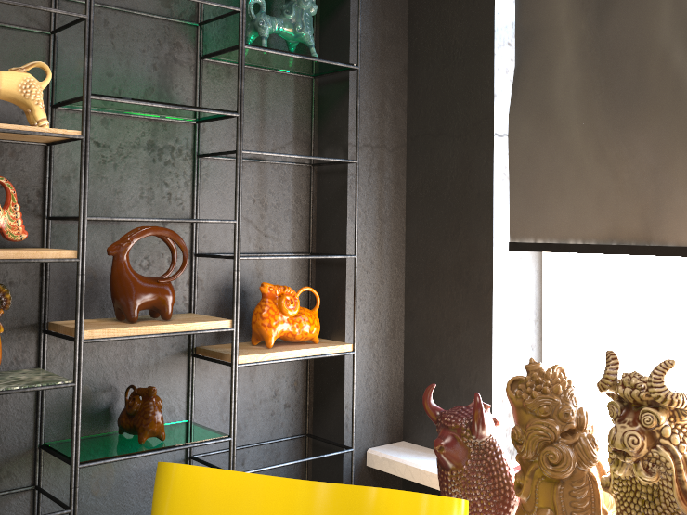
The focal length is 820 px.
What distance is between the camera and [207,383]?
9.37 ft

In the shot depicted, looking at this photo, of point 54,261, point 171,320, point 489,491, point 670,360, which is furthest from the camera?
point 171,320

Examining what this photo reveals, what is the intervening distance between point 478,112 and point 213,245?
1.04 metres

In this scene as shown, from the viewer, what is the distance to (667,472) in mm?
1715

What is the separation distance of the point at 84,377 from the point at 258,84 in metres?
1.16

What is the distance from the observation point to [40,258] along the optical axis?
221 cm

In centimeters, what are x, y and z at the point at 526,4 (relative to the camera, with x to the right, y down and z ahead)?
(62, -86, 272)

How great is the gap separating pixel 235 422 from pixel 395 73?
4.67 feet

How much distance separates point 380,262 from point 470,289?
37 centimetres

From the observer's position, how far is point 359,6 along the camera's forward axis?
2.88m

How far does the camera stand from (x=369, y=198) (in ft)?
10.0

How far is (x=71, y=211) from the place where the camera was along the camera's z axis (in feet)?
8.27

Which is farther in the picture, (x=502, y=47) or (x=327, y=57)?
(x=327, y=57)

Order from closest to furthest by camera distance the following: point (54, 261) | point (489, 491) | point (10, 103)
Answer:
point (489, 491)
point (54, 261)
point (10, 103)

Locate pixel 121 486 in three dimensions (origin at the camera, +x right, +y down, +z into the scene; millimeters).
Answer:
(-698, 717, 2671)

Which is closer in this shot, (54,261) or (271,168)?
(54,261)

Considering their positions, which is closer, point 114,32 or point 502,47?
point 114,32

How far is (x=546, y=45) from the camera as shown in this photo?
266cm

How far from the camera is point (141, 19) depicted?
2635mm

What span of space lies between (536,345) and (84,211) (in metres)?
1.66

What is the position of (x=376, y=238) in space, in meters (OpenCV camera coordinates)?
(0.12, -0.07, 3.08)

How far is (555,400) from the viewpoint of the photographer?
6.24ft

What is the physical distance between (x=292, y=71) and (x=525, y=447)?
1.68 metres
